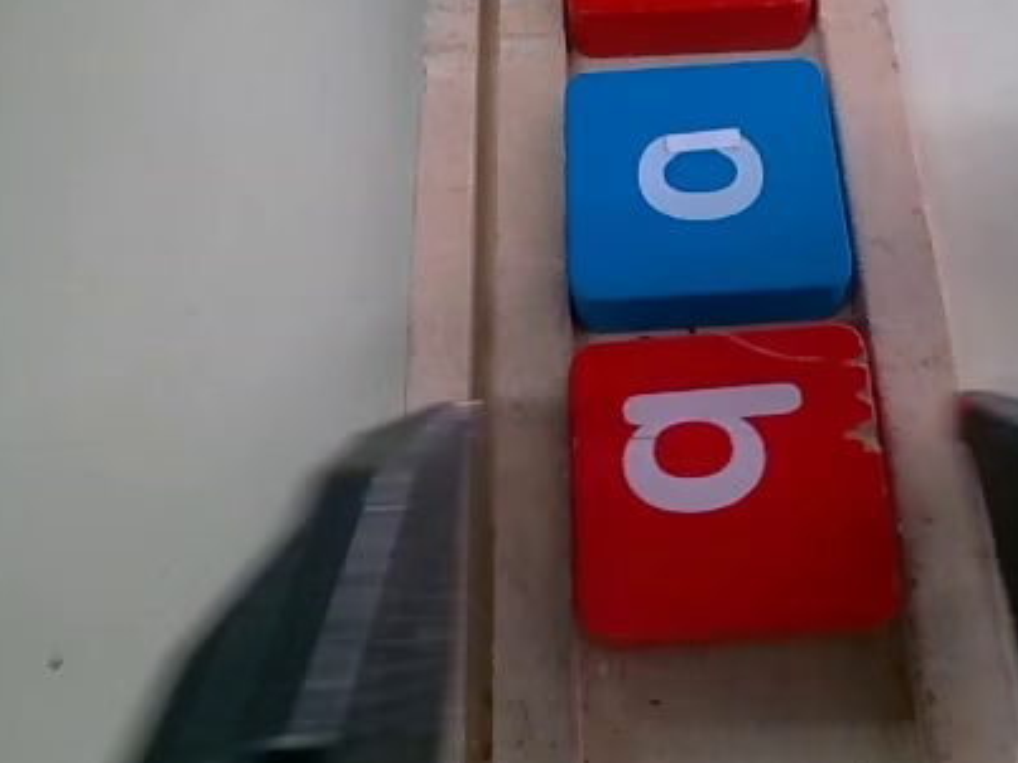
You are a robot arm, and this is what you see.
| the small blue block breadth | 3 centimeters. |
